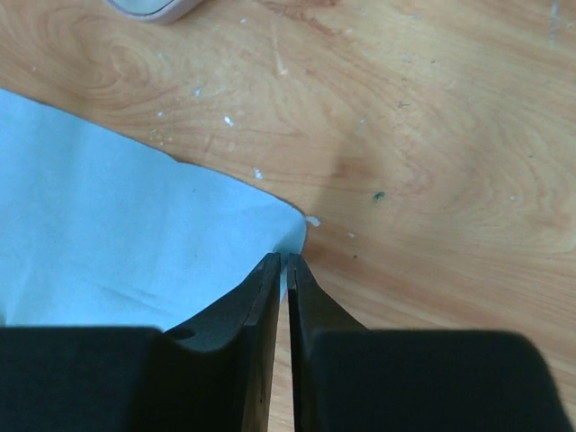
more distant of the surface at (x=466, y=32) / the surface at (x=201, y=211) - the surface at (x=201, y=211)
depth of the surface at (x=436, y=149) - 0.128 m
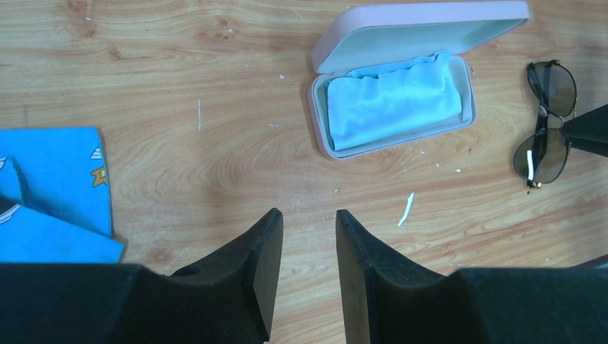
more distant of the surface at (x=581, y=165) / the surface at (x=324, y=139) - the surface at (x=581, y=165)
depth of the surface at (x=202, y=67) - 0.227 m
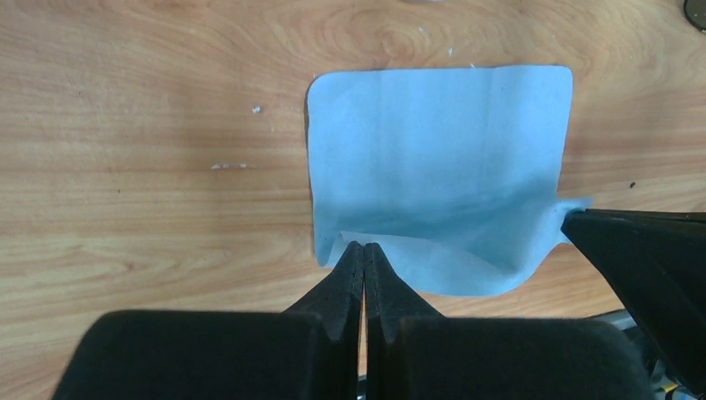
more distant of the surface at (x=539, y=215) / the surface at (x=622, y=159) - the surface at (x=622, y=159)
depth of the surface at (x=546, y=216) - 0.185 m
